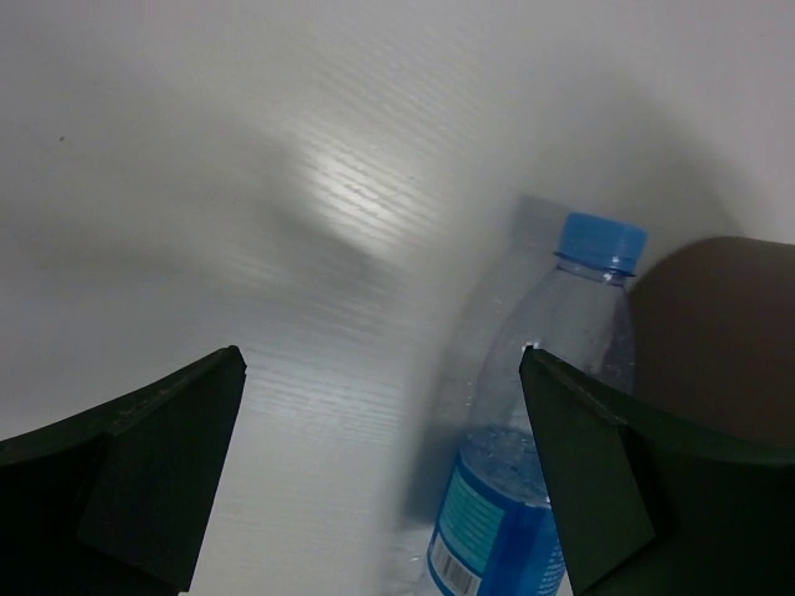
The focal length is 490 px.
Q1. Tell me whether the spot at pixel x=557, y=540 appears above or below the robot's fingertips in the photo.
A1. In the photo, the spot at pixel x=557, y=540 is below the robot's fingertips.

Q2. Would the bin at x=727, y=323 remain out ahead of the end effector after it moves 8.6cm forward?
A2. Nope.

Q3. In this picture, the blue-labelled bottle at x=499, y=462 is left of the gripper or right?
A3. It's right for the blue-labelled bottle at x=499, y=462.

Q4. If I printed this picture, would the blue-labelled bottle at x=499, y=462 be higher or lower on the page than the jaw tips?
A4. The blue-labelled bottle at x=499, y=462 is lower in the picture.

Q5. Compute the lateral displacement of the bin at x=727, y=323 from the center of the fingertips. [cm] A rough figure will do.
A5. That's 15cm right.

